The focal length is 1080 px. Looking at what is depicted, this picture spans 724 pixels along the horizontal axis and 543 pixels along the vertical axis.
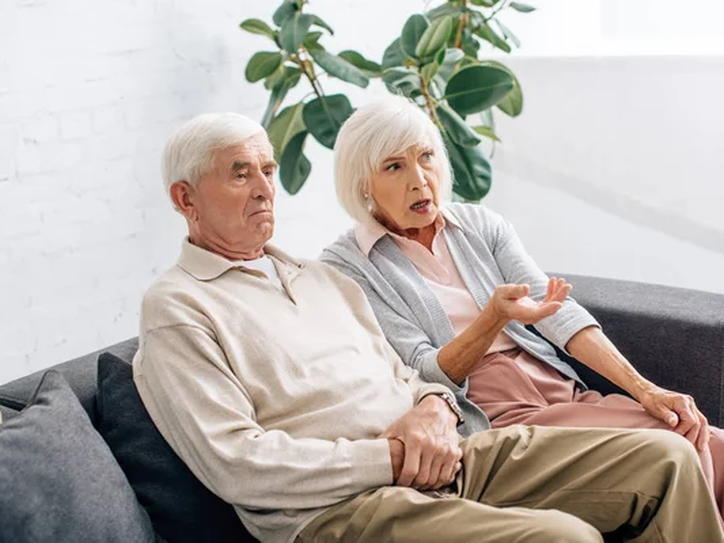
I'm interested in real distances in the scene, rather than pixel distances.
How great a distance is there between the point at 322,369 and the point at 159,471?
0.36m

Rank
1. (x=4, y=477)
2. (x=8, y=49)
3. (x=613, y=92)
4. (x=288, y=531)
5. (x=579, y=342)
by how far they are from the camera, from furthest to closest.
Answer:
(x=613, y=92), (x=8, y=49), (x=579, y=342), (x=288, y=531), (x=4, y=477)

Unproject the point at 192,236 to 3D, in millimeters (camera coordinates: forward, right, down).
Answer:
(2133, -335, -68)

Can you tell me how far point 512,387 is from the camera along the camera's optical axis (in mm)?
2327

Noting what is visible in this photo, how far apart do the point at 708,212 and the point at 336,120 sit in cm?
190

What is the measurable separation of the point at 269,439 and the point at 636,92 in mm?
3097

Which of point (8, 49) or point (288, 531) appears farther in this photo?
point (8, 49)

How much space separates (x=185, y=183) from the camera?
6.84 ft

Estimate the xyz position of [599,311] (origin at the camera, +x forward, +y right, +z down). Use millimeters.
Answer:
(2580, 570, 96)

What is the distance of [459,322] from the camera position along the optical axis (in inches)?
94.3

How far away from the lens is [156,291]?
6.39 ft

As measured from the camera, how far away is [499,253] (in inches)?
99.5

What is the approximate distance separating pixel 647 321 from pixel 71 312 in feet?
5.33

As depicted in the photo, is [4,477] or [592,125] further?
[592,125]

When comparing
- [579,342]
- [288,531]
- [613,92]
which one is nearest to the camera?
[288,531]

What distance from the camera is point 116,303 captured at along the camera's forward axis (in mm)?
3264

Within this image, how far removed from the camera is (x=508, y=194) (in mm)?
4927

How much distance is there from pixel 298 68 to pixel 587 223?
5.92 feet

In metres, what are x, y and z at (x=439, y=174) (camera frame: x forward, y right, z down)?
(2.46, 0.18, -0.22)

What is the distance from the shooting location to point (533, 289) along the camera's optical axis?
244 cm

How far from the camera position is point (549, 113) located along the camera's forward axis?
15.5 ft

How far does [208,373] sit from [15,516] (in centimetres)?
44

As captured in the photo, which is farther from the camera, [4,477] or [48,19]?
[48,19]
